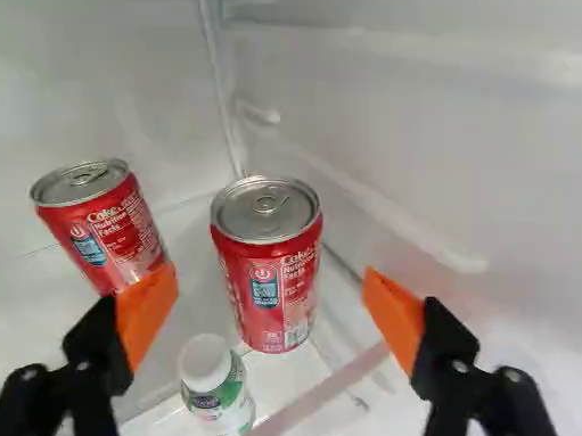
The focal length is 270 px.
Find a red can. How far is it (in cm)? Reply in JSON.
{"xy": [268, 263], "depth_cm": 12.0}
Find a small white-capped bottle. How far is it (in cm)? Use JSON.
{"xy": [216, 391], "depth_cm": 20.8}
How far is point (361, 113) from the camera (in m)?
0.157
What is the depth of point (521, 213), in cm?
10.6
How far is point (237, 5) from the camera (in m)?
0.226
